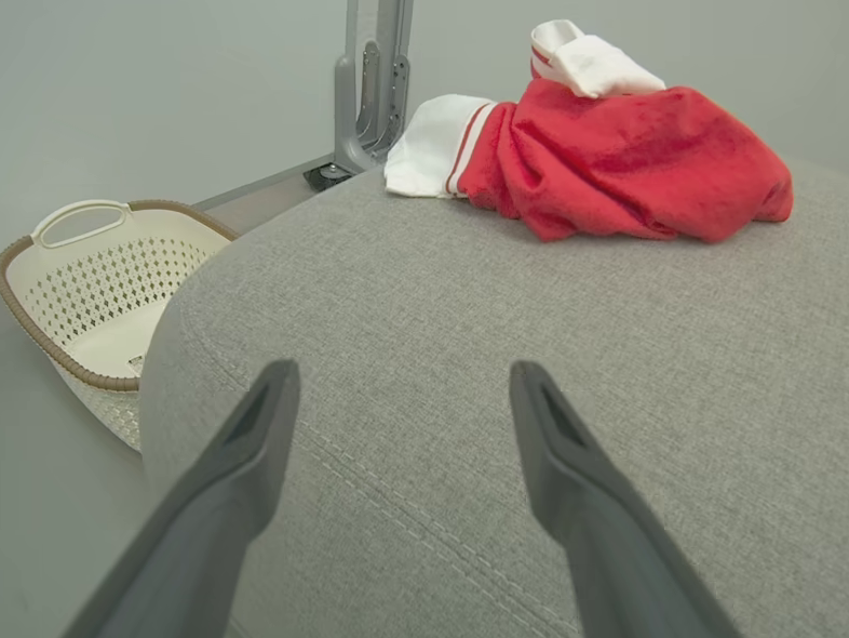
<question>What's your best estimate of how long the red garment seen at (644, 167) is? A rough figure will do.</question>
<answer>Around 166mm, longest side.</answer>
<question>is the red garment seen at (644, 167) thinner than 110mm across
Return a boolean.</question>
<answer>True</answer>
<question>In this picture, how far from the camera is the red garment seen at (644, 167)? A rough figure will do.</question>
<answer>That's 270mm.</answer>
